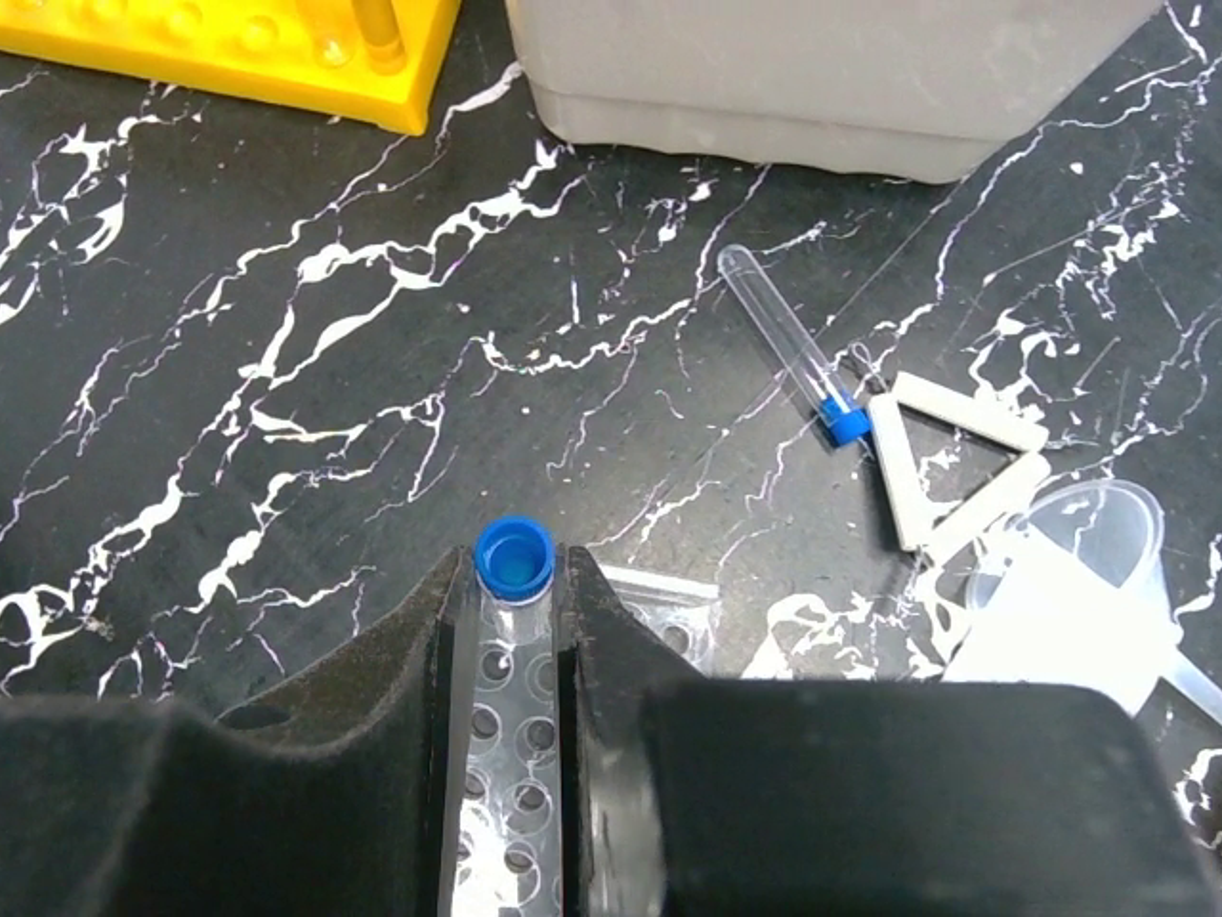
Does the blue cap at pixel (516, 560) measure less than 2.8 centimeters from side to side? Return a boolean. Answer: True
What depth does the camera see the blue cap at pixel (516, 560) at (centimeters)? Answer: About 13.4 centimeters.
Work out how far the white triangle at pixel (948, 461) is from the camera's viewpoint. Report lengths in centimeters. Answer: I'd say 29.3 centimeters.
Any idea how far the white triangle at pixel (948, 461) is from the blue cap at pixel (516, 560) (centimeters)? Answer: Around 21.6 centimeters.
